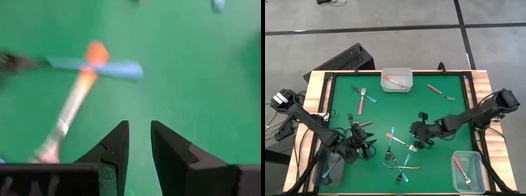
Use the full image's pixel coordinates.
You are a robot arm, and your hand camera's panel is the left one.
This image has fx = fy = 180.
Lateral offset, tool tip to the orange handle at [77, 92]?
left by 6.6 cm

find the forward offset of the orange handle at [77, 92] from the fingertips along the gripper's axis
10.8 cm

